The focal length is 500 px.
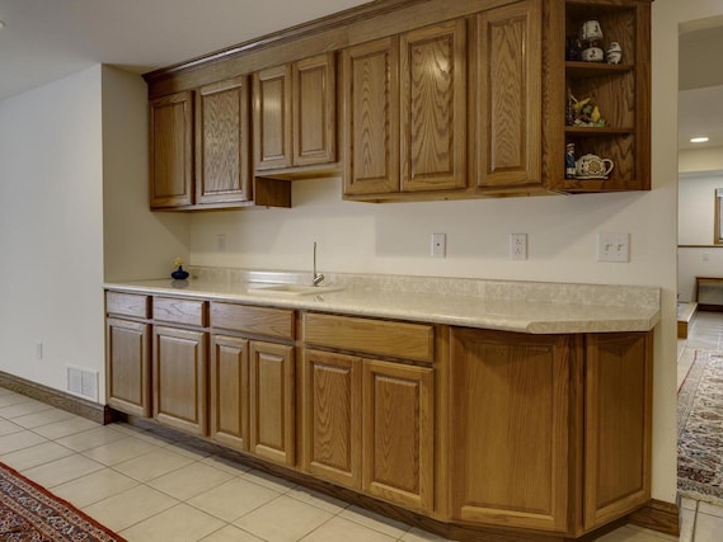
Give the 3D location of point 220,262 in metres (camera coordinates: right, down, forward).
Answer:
(-1.01, -0.06, 3.60)

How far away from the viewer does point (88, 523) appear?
2.05 m

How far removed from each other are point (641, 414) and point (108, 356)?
3.01 metres

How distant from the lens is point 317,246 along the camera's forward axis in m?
3.05

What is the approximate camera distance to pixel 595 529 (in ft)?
6.34

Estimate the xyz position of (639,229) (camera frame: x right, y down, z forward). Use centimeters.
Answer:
(115, -17, 208)

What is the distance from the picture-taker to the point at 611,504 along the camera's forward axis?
1905 mm

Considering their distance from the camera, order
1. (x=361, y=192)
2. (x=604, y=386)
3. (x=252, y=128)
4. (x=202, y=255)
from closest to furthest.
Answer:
1. (x=604, y=386)
2. (x=361, y=192)
3. (x=252, y=128)
4. (x=202, y=255)

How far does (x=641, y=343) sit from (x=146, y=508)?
219 cm

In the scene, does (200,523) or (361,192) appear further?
(361,192)

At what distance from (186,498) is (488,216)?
1932mm

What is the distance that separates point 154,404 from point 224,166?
1.48 m

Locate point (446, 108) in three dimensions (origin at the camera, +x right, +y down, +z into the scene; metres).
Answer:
(0.37, -0.71, 2.19)

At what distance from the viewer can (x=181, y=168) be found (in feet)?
10.9

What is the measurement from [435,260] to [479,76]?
0.92m

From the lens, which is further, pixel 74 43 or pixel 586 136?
pixel 74 43

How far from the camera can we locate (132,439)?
9.86 ft

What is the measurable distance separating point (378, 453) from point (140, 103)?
9.29 feet

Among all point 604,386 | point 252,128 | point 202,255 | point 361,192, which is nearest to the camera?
point 604,386

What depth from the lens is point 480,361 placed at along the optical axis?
72.8 inches

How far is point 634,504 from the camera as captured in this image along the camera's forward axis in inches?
78.5

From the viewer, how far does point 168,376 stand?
9.46ft

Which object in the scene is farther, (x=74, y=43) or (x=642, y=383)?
(x=74, y=43)
